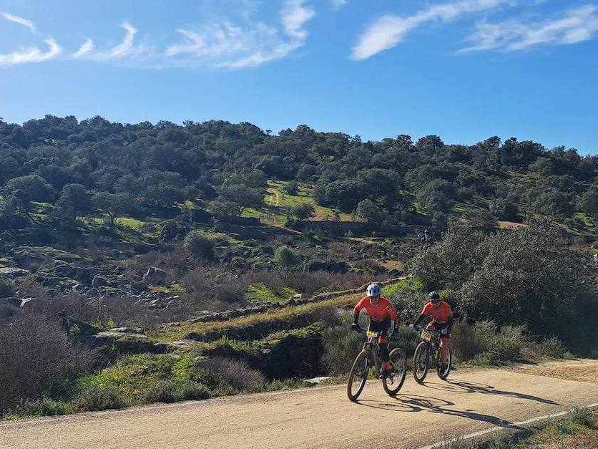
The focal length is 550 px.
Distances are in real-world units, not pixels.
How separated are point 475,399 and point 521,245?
13.5 meters

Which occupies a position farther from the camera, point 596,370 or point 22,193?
point 22,193

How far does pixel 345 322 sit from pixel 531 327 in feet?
24.9

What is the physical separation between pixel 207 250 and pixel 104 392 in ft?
152

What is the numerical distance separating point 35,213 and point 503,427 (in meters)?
65.6

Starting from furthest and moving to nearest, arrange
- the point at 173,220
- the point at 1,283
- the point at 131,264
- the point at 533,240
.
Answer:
the point at 173,220 → the point at 131,264 → the point at 1,283 → the point at 533,240

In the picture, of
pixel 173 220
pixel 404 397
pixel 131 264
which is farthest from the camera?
pixel 173 220

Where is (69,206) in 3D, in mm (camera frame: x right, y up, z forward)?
(-26554, 2028, 67011)

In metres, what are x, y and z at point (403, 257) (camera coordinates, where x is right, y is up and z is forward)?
(9.36, -2.97, 48.62)

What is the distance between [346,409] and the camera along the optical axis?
30.5 feet

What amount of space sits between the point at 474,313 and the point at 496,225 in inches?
1954

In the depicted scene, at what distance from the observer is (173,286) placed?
43803 mm

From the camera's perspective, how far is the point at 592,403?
35.9 feet

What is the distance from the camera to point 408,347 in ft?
56.0

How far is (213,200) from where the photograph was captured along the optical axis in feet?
265

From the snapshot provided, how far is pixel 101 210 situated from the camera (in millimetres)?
71141

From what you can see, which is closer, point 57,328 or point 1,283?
point 57,328

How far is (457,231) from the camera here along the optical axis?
83.5 feet

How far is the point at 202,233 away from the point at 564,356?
48270mm

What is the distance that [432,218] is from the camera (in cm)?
7485

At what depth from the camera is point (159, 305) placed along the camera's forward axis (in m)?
34.6

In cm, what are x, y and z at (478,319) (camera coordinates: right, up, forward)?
(735, -389, 2191)

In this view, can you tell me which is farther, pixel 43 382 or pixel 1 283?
pixel 1 283
